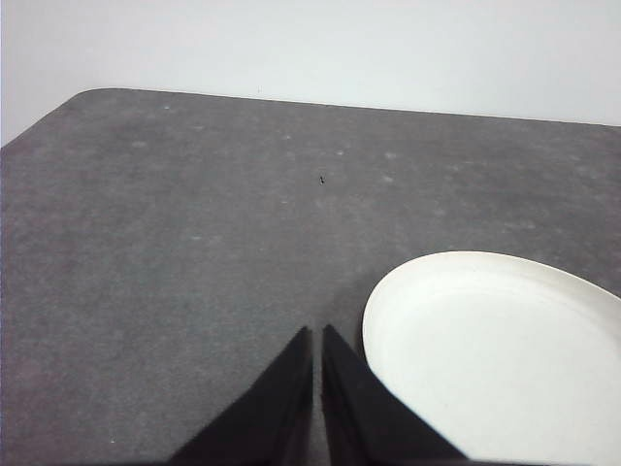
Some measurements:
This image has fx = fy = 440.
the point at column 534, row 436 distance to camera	23.7 cm
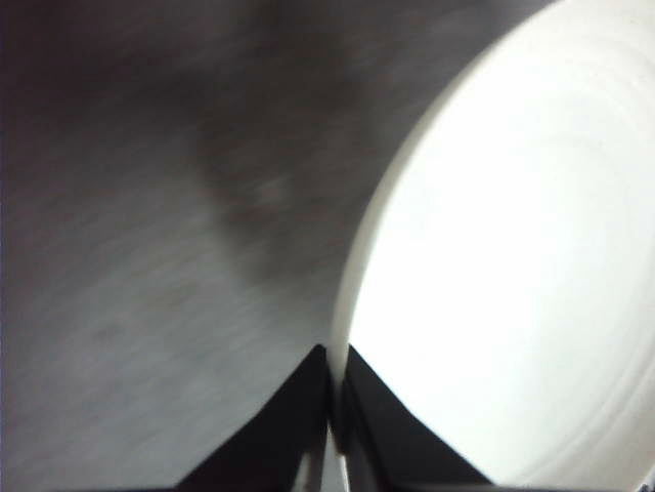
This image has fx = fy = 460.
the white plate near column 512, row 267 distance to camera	16.9 cm
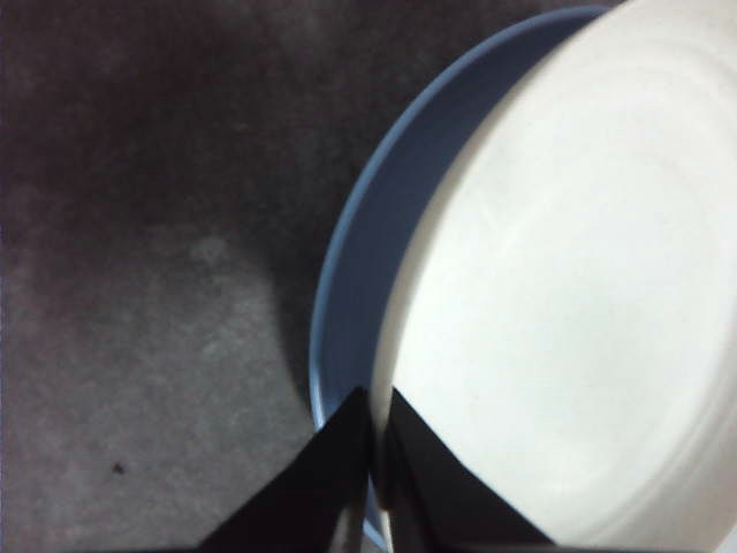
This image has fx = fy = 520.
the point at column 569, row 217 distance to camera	16.4 cm
